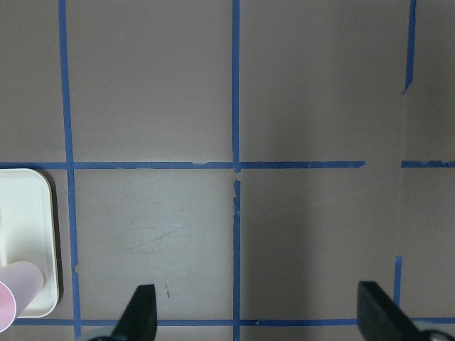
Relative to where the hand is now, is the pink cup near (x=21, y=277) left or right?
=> My answer: left.
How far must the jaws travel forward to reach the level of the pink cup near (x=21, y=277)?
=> About 268 mm along the axis.
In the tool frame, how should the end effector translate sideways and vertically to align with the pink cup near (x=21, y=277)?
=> It's 294 mm left and 116 mm down in the gripper's frame.
